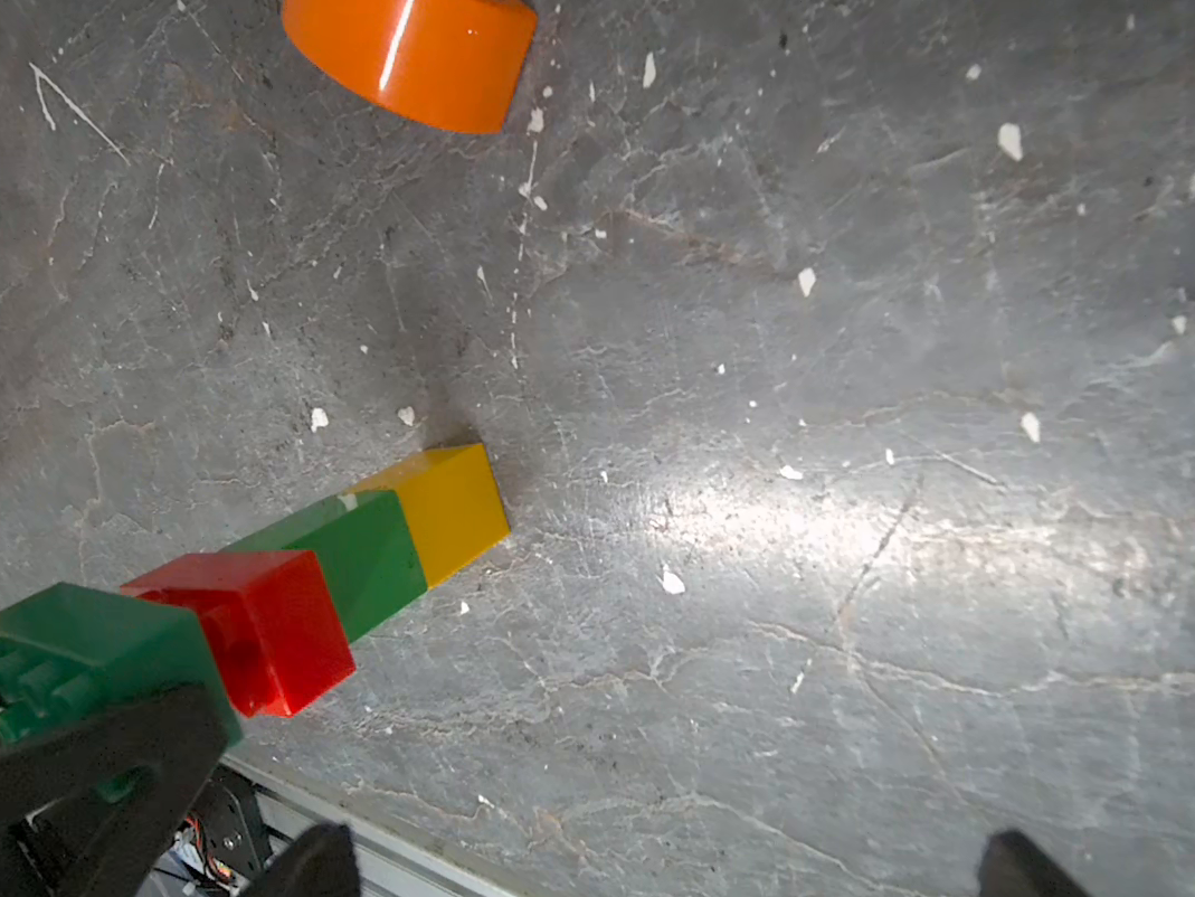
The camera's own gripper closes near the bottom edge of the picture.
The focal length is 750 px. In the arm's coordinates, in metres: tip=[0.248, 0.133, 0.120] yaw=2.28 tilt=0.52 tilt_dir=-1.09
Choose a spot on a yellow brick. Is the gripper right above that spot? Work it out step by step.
Yellow brick: at (442, 482)
Going straight down, the gripper lands at: (903, 511)
Error right in the picture ~ -0.139 m
Error up in the picture ~ -0.016 m (measured in the arm's xy plane; from this camera angle, the point appears above the landing spot)
Picture right, in the arm's axes = (cos(yaw), sin(yaw)) = (cos(2.28), sin(2.28)) = (-0.651, 0.759)
Picture up, in the arm's axes = (-sin(yaw), cos(yaw)) = (-0.759, -0.651)
Move = error right * picture right + error up * picture up = -0.139 * (-0.651, 0.759) + (-0.016) * (-0.759, -0.651) = (0.103, -0.095) m
Target = tip + move = (0.248, 0.133) + (0.103, -0.095) = (0.351, 0.038) m
Length of the move = sqrt(0.103**2 + (-0.095)**2) = 0.140 m
Lined up (within 0.02 m)? 0.140 >= 0.02, so no
